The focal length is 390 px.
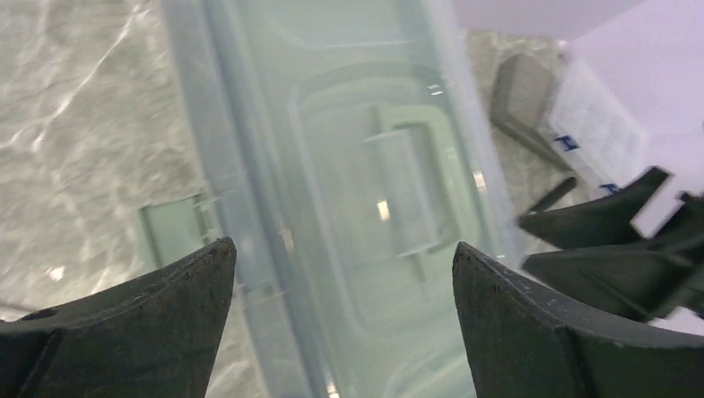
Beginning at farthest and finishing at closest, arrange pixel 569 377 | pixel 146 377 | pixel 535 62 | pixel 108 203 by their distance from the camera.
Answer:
pixel 535 62
pixel 108 203
pixel 146 377
pixel 569 377

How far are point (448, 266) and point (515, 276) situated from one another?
6.39 inches

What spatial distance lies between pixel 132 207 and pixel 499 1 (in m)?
0.55

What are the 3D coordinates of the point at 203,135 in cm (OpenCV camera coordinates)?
(-15.6, -6.6, 40.9)

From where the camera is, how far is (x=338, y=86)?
0.828 ft

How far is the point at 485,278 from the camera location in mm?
109

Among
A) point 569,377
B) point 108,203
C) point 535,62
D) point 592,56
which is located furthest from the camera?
point 592,56

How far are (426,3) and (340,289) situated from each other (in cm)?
21.9

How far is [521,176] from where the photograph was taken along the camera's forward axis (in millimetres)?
618

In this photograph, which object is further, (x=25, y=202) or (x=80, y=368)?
(x=25, y=202)

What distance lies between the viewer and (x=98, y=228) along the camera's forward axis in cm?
35.7

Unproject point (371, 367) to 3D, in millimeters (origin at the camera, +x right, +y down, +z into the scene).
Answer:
(12, 103, 236)

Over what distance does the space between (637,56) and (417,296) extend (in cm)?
66.4

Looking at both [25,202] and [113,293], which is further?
[25,202]

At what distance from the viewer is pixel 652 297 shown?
24.5cm

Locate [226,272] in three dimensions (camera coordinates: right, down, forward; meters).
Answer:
(-0.045, 0.026, 0.138)

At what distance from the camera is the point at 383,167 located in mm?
253

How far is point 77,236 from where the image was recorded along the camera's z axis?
349 millimetres

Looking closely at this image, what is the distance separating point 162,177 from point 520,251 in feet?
1.11

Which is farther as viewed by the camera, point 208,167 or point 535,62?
point 535,62

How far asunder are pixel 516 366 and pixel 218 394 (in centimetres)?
37.3

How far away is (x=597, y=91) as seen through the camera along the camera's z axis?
23.02 inches

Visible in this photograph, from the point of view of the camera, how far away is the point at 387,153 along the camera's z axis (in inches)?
10.06
